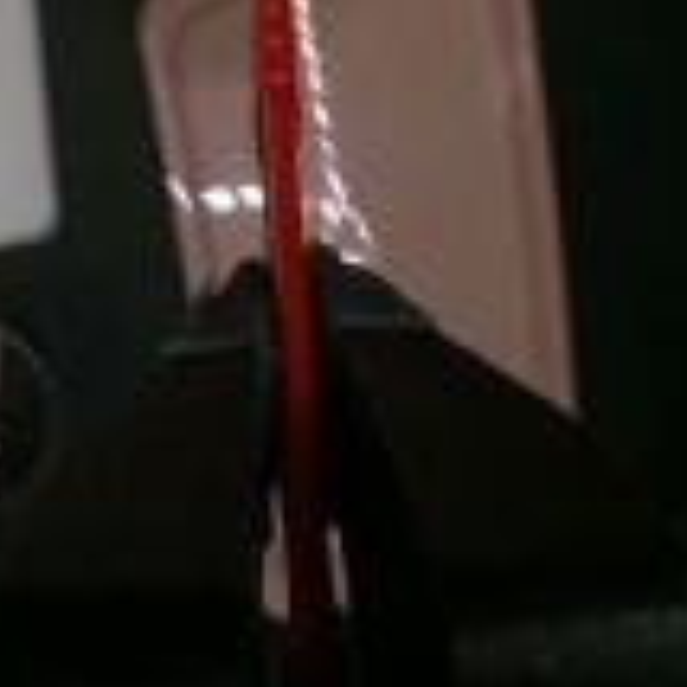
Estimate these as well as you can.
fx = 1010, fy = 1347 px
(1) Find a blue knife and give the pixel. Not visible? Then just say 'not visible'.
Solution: not visible
